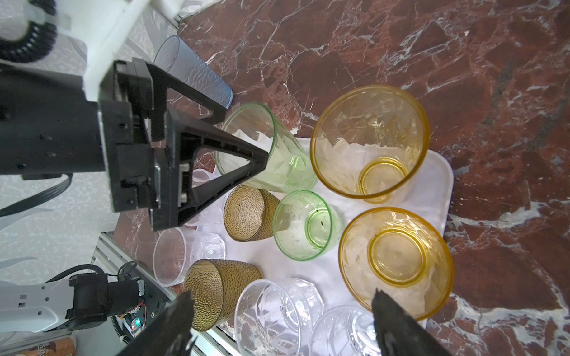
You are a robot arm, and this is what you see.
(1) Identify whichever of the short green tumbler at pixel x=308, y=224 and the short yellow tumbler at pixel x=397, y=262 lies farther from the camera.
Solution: short green tumbler
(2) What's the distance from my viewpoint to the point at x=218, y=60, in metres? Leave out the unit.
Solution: 0.543
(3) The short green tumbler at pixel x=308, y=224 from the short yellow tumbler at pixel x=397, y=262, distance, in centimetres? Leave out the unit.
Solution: 11.9
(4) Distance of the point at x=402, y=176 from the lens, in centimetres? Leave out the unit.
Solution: 26.4
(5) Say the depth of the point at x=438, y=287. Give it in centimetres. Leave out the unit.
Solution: 16.2
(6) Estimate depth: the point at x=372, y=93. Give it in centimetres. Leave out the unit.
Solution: 16.4
